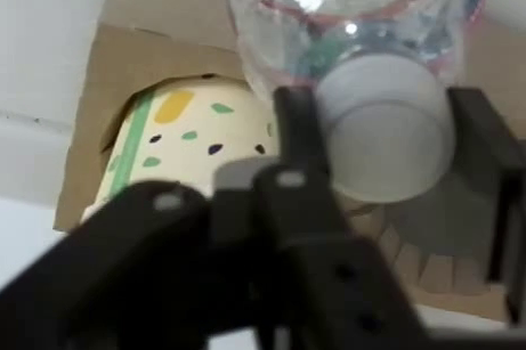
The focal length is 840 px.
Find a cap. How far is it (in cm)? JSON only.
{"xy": [386, 121], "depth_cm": 15.6}
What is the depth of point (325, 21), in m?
0.18
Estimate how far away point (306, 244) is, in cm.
10.3
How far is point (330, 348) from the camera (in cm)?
8.4
